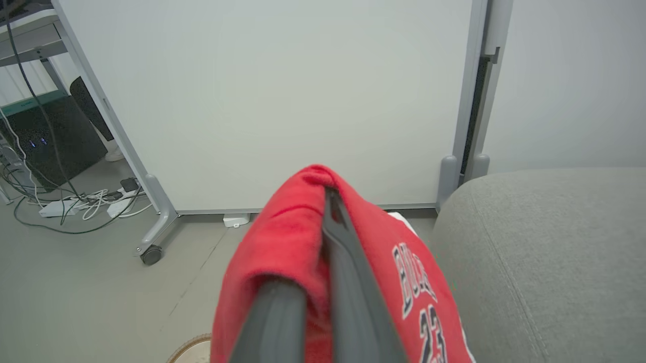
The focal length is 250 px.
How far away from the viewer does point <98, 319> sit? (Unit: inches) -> 25.9 inches
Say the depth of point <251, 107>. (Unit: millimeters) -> 661 millimeters
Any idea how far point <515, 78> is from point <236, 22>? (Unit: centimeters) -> 64.1 centimeters
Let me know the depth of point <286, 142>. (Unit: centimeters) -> 70.6 centimeters
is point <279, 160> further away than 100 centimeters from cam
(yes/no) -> no
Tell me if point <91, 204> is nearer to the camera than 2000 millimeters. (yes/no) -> yes
